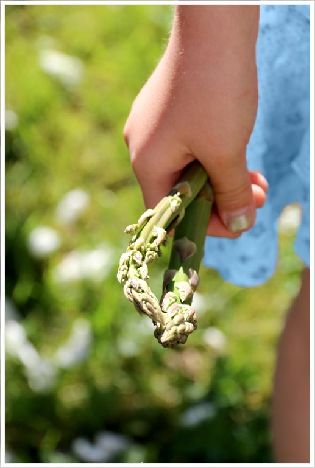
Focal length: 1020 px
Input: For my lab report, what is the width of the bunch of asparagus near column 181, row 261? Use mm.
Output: about 38 millimeters
